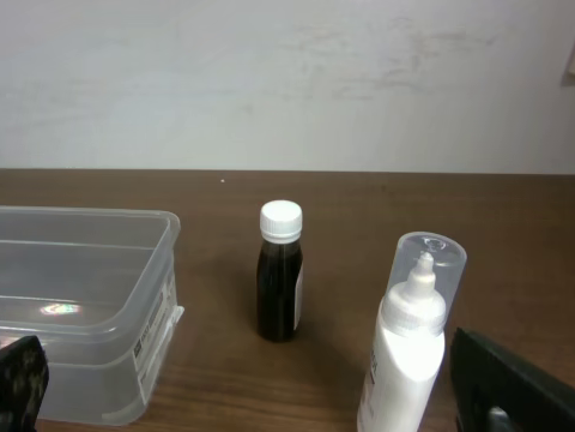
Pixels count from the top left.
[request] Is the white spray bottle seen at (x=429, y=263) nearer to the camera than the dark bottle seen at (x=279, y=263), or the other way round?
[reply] white spray bottle
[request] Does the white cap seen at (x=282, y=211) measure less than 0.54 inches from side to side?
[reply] no
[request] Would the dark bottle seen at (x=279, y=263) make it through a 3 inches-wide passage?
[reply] yes
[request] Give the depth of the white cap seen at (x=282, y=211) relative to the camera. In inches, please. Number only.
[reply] 10.9
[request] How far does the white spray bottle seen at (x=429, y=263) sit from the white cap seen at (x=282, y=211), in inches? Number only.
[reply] 4.7
